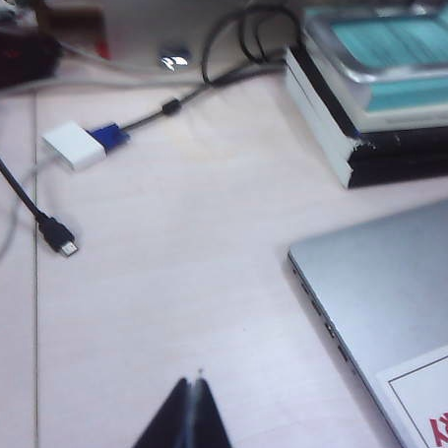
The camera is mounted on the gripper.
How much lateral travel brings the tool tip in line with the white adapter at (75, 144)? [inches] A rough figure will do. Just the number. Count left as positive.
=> +7
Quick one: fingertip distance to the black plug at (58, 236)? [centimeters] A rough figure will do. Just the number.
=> 34
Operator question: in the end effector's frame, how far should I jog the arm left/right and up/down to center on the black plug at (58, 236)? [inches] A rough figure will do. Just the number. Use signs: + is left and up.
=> (+6, -5)
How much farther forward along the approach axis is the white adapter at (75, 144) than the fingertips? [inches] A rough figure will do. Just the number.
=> 15
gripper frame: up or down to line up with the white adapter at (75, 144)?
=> down
